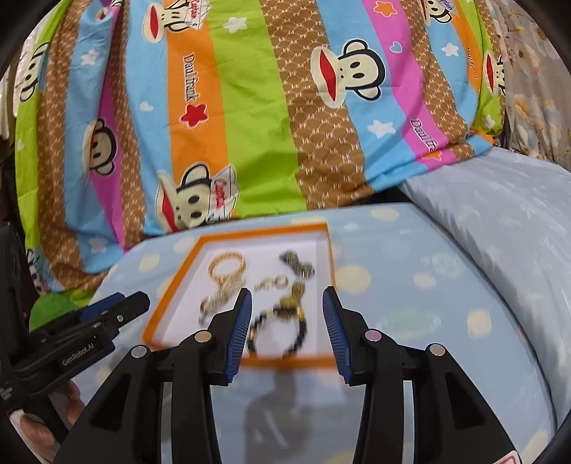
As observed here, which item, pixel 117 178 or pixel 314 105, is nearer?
pixel 314 105

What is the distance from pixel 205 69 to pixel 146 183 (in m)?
0.324

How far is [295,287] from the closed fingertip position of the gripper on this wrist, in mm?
125

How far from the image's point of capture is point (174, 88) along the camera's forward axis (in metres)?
0.397

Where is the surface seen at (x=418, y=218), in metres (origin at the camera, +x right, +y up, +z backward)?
(0.227, 0.038, -0.333)

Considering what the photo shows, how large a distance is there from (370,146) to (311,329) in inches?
15.09

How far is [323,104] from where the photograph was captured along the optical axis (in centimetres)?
43.7

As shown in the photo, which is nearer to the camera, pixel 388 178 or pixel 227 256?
pixel 227 256

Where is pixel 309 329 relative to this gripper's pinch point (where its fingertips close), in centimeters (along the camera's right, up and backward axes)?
(2.2, -5.4, -8.2)

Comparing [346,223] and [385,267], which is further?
[346,223]

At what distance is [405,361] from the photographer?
2.49 inches

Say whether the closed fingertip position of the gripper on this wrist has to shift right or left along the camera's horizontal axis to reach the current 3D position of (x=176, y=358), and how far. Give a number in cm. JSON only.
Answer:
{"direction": "left", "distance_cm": 3.8}

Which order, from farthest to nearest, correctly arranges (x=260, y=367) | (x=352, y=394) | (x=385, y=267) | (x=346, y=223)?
(x=346, y=223) → (x=385, y=267) → (x=260, y=367) → (x=352, y=394)

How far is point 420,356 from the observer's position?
0.213 ft

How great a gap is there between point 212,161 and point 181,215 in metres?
0.137

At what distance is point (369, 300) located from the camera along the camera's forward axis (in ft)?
0.738

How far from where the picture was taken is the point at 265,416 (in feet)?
0.461

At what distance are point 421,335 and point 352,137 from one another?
1.325ft

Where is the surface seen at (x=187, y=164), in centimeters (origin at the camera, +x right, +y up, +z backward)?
(-22.0, 17.0, -43.6)

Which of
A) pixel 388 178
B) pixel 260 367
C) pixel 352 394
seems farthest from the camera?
pixel 388 178

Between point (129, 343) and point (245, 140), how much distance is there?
1.424ft

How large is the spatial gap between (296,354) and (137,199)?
1.797 ft

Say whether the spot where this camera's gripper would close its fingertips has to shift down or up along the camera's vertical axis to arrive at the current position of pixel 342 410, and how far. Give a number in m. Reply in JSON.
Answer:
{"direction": "down", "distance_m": 0.101}

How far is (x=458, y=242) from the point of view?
257 mm

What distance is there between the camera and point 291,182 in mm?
432

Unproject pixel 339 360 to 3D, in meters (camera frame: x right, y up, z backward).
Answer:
(0.020, -0.046, -0.074)

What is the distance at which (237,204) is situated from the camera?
46.0 centimetres
